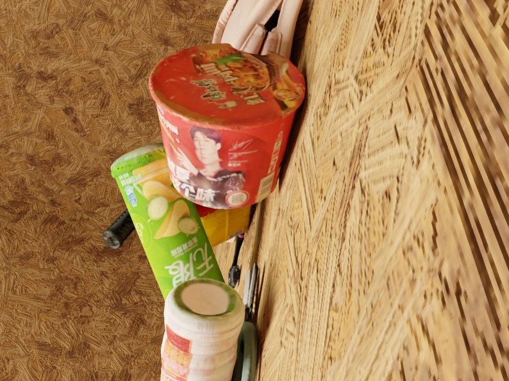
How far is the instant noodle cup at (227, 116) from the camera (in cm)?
54.7
